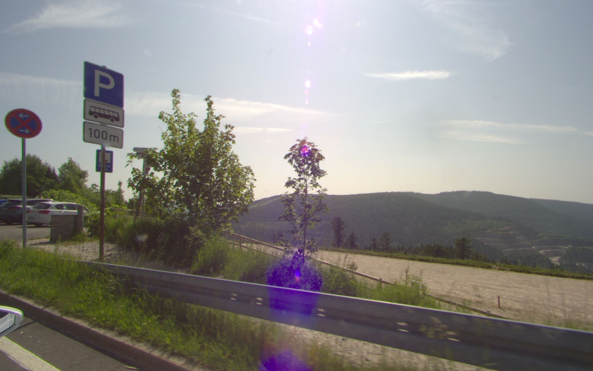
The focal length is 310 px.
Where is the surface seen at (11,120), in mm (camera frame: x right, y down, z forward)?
(-5782, -1269, 6359)

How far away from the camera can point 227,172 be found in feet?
29.9

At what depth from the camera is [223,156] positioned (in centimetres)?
970

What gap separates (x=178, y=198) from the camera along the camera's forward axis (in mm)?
8866

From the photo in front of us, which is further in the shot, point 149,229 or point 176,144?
point 149,229

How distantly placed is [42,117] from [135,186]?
2754mm

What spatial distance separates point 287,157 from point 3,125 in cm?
597

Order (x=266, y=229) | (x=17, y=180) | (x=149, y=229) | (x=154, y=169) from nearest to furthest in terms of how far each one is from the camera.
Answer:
(x=266, y=229)
(x=149, y=229)
(x=154, y=169)
(x=17, y=180)

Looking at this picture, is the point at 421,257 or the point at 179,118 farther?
the point at 421,257

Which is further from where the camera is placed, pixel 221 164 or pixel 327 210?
pixel 221 164

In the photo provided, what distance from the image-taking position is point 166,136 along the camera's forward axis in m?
9.94

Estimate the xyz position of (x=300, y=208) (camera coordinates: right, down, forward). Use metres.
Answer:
(0.11, 0.62, 8.57)

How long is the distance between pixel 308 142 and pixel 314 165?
69cm

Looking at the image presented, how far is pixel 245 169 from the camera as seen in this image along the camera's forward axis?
11.0 meters

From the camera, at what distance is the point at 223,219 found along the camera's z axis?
32.9 ft

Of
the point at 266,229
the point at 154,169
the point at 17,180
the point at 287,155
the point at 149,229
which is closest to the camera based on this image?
the point at 266,229

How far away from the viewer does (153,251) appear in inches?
301

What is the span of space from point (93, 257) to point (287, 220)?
16.7 ft

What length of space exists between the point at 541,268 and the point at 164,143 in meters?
45.8

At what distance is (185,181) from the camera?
880 cm

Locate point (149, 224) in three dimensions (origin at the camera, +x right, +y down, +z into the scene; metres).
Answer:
(-4.34, 1.11, 9.20)

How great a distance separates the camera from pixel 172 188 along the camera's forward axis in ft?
31.8

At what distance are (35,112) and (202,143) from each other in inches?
143
